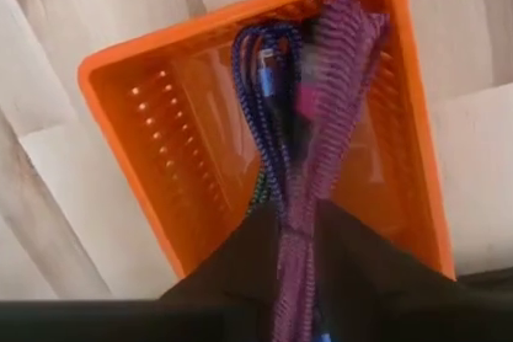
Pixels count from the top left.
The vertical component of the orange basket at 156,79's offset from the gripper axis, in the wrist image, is 2.2 cm up.
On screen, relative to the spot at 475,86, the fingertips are lower.
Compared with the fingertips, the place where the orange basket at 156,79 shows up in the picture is higher.
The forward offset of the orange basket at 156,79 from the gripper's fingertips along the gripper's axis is 8.7 cm.
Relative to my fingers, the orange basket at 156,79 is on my left.
